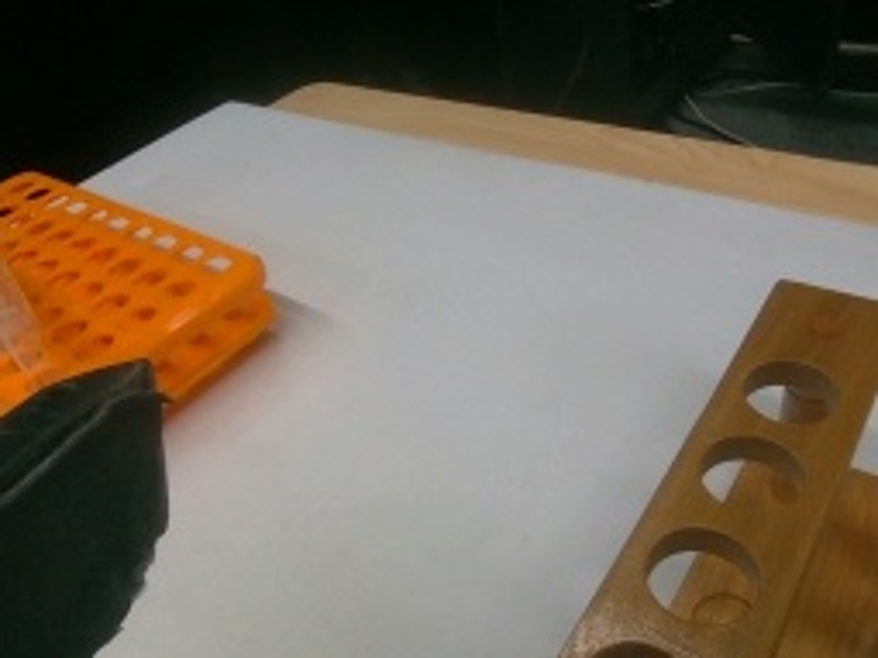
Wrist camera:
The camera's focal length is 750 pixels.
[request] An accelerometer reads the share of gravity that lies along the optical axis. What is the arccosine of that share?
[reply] approximately 52 deg
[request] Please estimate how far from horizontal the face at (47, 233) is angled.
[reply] approximately 1 deg
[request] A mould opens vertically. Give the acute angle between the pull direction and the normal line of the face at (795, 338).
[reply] approximately 1 deg
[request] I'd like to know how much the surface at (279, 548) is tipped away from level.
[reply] approximately 0 deg
